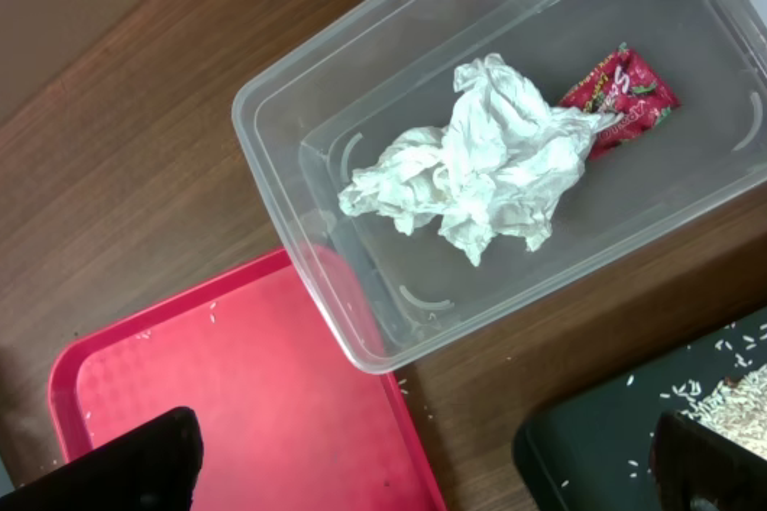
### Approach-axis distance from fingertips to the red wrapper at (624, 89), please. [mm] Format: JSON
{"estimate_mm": 255}

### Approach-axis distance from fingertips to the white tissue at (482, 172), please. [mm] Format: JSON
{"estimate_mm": 229}

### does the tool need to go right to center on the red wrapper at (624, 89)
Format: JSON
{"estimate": true}

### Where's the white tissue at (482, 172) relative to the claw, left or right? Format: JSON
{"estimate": "right"}

